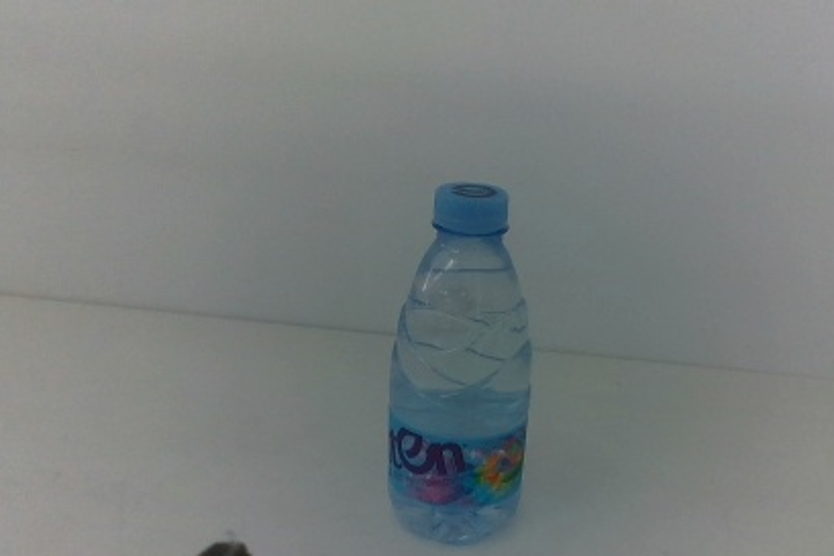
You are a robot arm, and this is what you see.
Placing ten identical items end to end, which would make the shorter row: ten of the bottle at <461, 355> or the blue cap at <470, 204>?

the blue cap

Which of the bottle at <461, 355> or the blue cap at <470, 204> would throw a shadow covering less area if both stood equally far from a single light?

the blue cap

